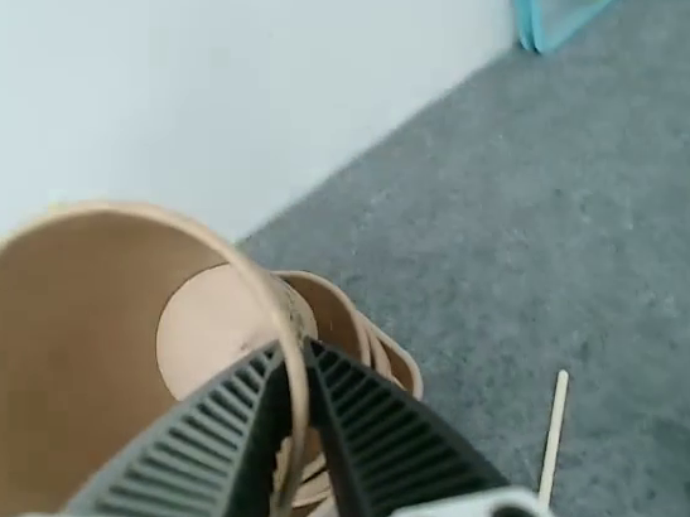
depth from camera for the spot at pixel (501,96)
Measure in millimeters.
385 millimetres
What's the 3D distance the spot at pixel (341,140) to the spot at pixel (657,360), in millimeters?
239 millimetres
What distance separates the spot at pixel (488,312) from the camera, in millimeters?
326 millimetres
How far does the camera sit from the spot at pixel (678,197), in millimeters?
345 millimetres
Is the spot at pixel (479,197) set back farther from the camera than the spot at pixel (657,360)? Answer yes or no.
Yes
What's the range from the camera to the spot at pixel (341,140), in millimeters?
407 millimetres
So how far away from us is the spot at pixel (621,83) in this picture, in millimeters?
379 millimetres
Between the spot at pixel (621,83) and the spot at pixel (678,197), how far is it, in millimeters?
87 millimetres
